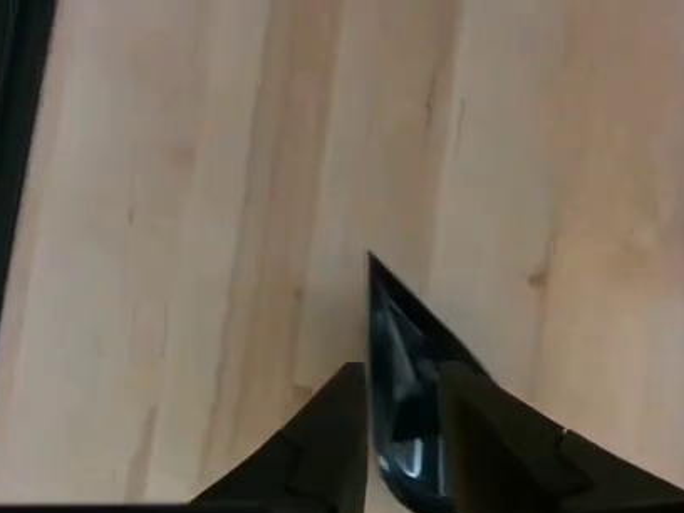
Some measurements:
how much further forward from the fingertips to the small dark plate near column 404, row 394 6.1 centimetres
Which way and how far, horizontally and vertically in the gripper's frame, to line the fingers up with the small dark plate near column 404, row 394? 0.3 centimetres right / 3.7 centimetres down
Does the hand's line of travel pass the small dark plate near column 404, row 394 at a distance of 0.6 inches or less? No
